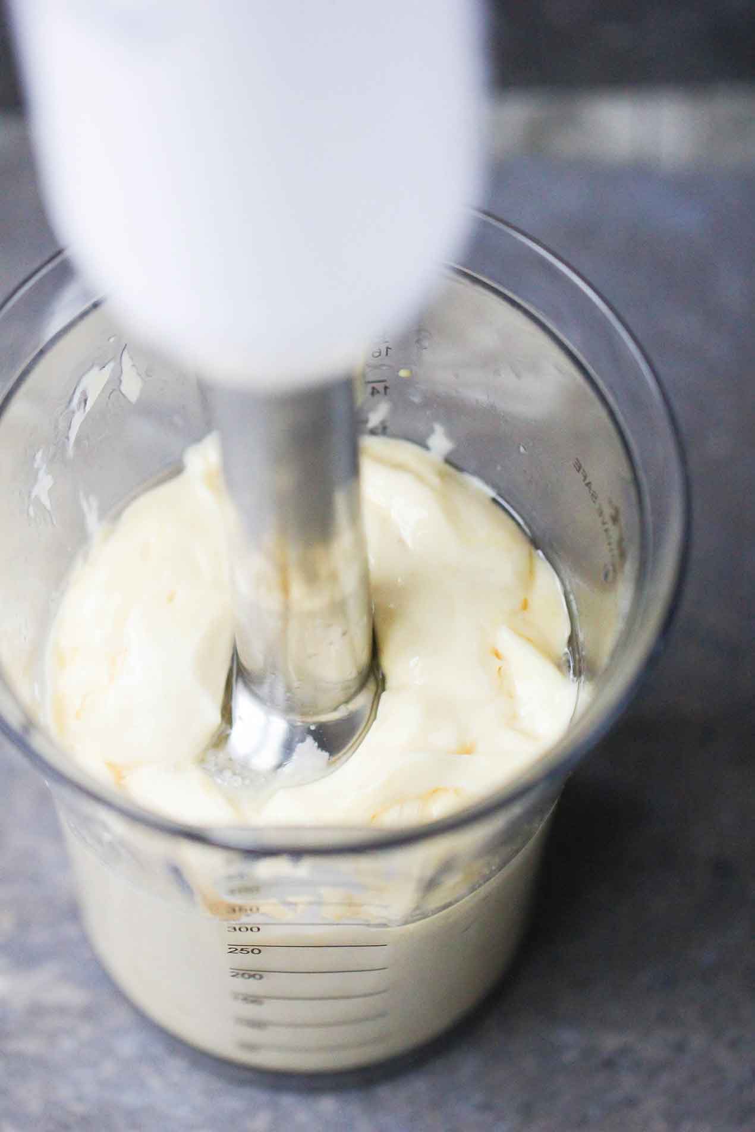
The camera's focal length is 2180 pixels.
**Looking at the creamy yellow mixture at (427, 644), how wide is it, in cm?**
Probably around 8.8 cm.

